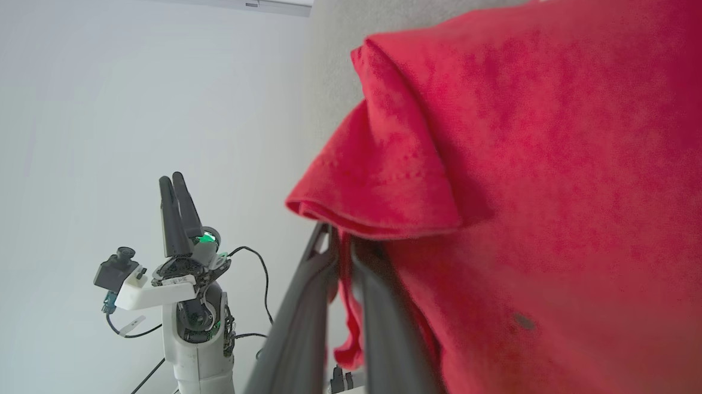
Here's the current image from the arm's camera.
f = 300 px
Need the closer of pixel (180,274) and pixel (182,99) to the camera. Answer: Pixel (180,274)
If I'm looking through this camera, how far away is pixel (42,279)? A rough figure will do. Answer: 61 centimetres
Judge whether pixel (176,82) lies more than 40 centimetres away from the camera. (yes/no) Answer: Yes
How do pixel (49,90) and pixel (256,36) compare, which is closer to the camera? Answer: Pixel (49,90)
